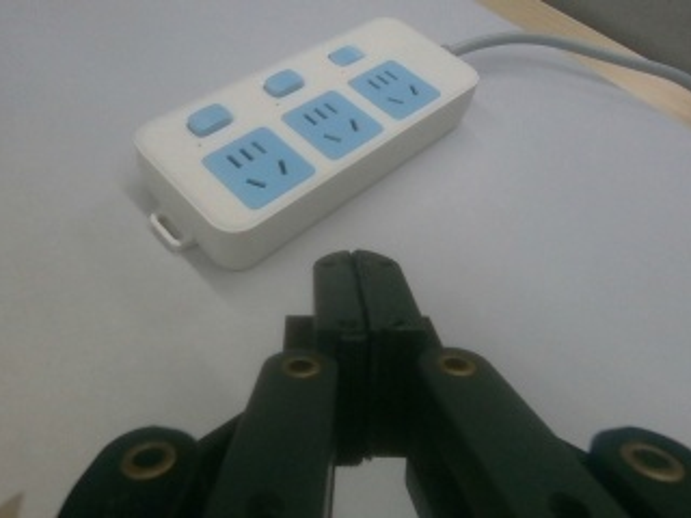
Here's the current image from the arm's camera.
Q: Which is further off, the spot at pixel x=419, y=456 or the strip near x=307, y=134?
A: the strip near x=307, y=134
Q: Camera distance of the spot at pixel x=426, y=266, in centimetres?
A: roughly 21 centimetres
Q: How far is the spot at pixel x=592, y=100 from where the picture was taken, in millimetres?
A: roughly 305 millimetres
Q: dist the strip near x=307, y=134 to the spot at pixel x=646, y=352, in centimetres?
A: roughly 17 centimetres
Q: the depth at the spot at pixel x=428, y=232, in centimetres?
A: roughly 22 centimetres
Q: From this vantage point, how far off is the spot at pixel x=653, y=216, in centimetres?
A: roughly 26 centimetres
